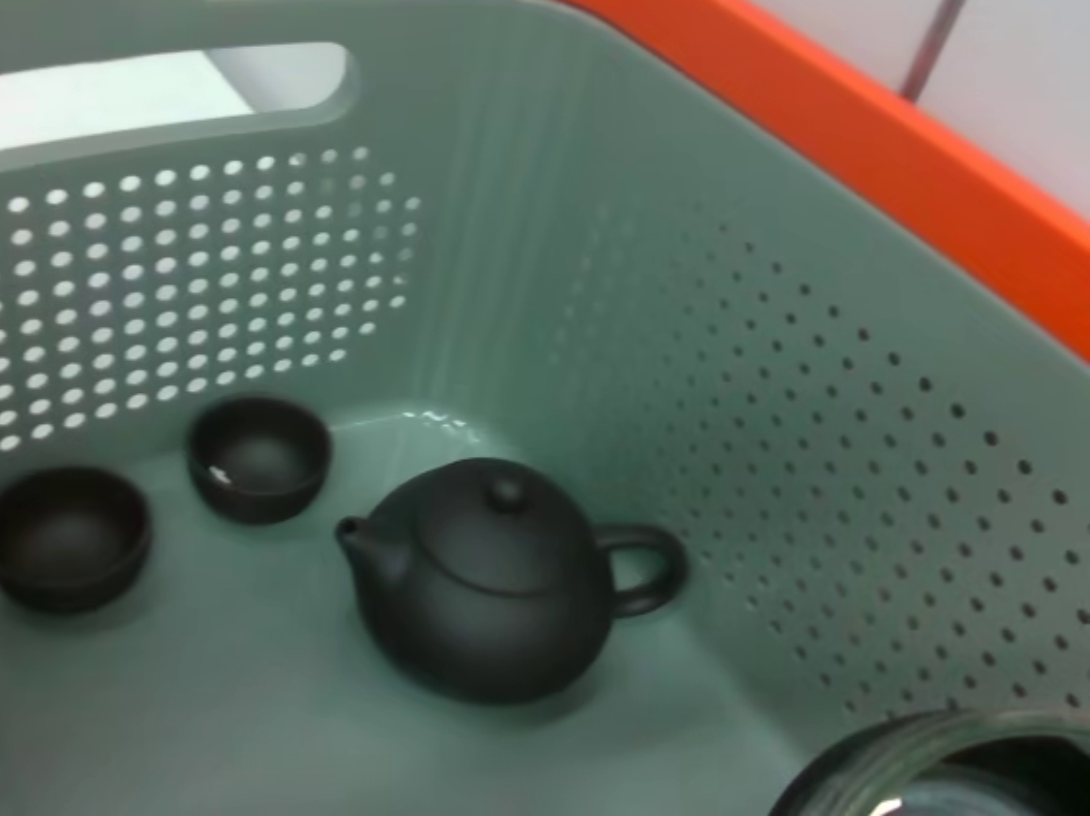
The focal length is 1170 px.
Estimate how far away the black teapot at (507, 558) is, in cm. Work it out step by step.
Physical size: about 7.5 cm
Opposite edges: (451, 463), (577, 676)
Apparent size = sqrt((577 - 451)^2 + (676 - 463)^2) = 247 px
Distance from the camera = focal length * physical size / apparent size = 1170 * 7.5 / 247 = 35.5 cm
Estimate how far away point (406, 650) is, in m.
0.349
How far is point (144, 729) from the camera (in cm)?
33.8
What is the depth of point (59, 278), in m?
0.330
